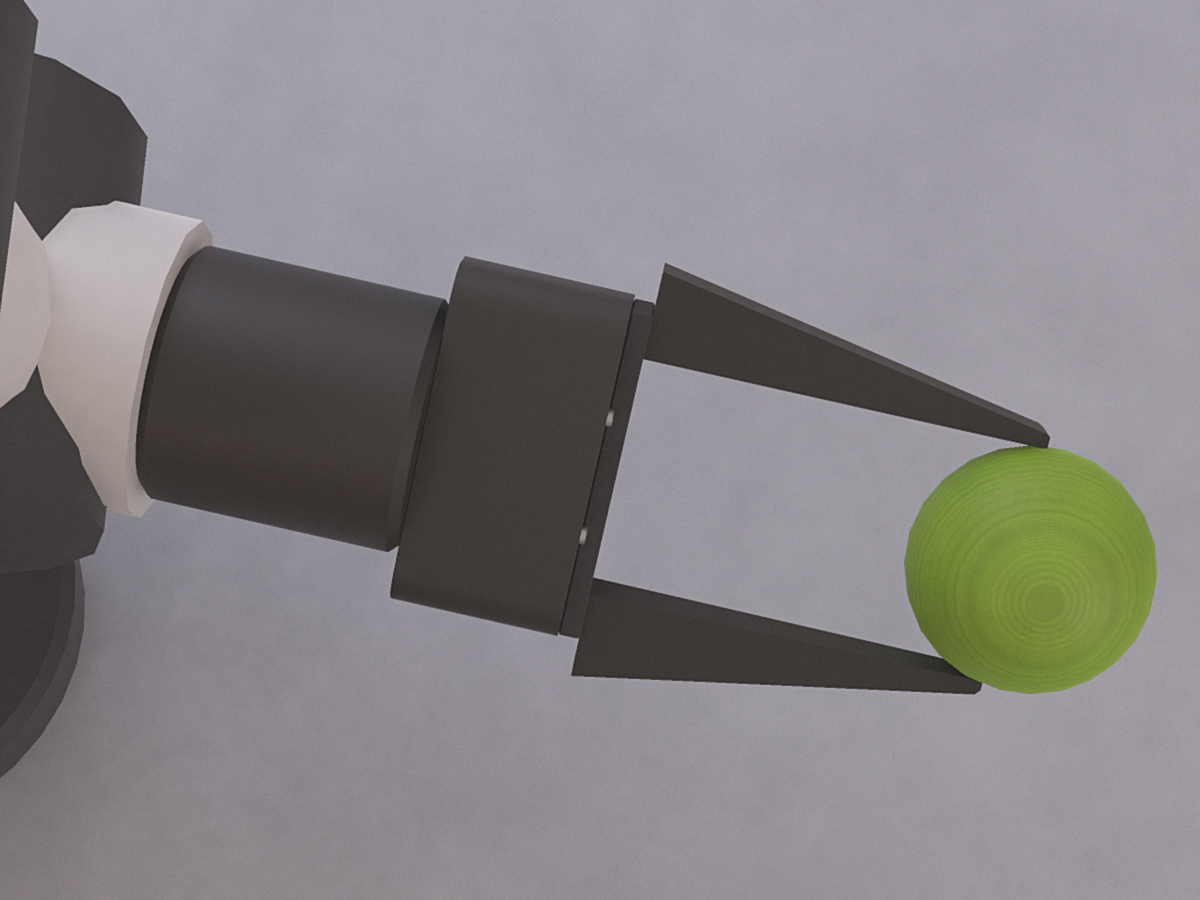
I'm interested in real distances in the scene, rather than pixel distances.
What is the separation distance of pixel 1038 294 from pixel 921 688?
0.233 metres

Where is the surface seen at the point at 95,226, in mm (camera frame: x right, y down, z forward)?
(-135, -60, 597)

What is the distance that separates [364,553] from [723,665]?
17.3 centimetres

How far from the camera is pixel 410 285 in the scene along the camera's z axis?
0.785 m

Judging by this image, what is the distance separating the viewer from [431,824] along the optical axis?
725mm

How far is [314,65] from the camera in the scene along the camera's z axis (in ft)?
2.654

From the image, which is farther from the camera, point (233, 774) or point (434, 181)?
point (434, 181)

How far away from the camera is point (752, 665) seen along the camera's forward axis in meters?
0.624

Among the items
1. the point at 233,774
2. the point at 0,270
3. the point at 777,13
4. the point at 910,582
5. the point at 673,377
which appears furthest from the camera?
the point at 777,13

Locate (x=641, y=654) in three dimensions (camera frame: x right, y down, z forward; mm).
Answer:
(12, 57, 625)

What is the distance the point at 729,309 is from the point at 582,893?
0.729ft

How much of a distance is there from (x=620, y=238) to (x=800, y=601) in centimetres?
14.6

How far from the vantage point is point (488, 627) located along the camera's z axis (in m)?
0.748

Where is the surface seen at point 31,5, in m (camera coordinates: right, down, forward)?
(-0.205, -0.160, 0.805)

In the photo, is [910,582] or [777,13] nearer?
[910,582]

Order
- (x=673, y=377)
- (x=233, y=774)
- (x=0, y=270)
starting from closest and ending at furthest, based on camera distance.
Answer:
(x=0, y=270)
(x=233, y=774)
(x=673, y=377)

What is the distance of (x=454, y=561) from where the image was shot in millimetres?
614

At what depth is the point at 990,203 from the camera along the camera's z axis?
2.690 ft

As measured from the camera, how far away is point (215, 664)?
2.410 ft

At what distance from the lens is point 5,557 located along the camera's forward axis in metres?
0.635

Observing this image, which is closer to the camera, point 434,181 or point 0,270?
point 0,270

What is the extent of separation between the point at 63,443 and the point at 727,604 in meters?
0.260

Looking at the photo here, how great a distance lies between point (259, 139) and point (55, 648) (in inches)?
8.08
